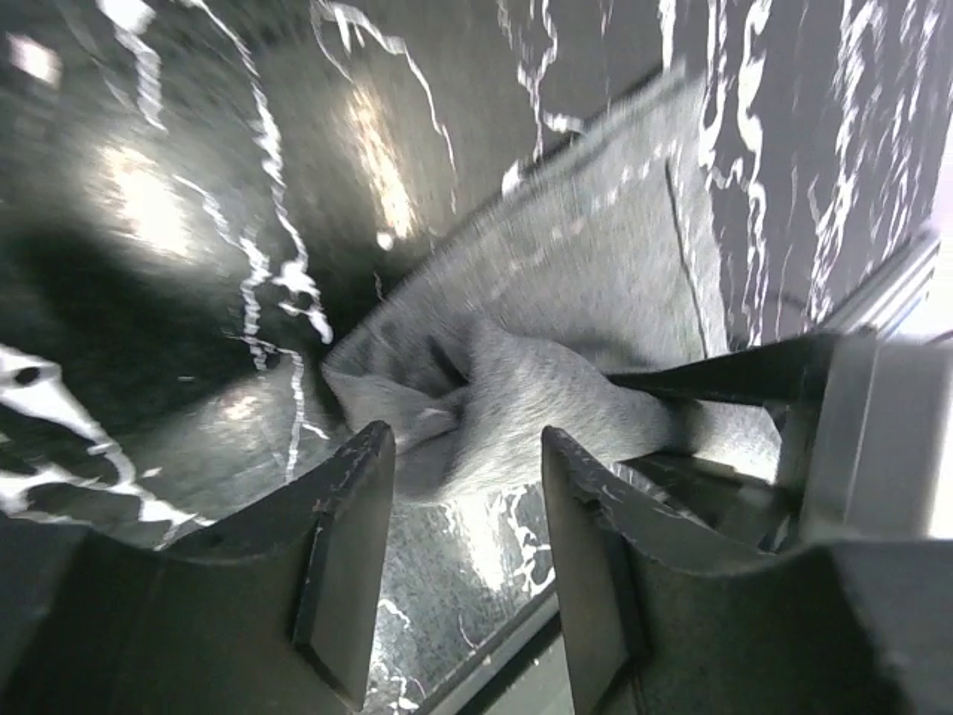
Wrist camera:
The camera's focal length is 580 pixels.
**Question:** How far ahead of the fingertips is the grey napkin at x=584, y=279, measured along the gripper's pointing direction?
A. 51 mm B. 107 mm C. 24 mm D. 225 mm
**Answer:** B

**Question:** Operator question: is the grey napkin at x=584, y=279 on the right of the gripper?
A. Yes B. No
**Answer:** A

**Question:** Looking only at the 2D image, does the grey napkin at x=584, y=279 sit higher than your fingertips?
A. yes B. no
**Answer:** A

